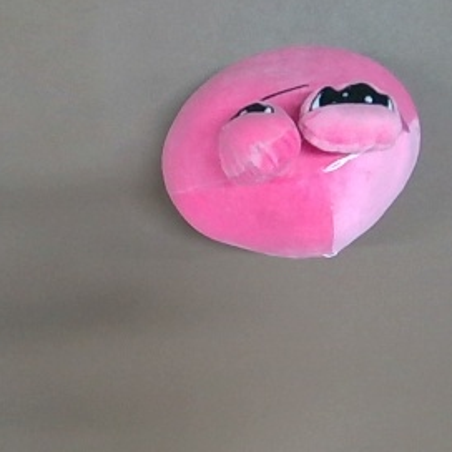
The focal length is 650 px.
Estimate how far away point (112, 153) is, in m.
0.542
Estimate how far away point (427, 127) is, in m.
0.525
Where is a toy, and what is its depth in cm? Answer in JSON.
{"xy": [293, 148], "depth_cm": 36.0}
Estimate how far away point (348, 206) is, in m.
0.413
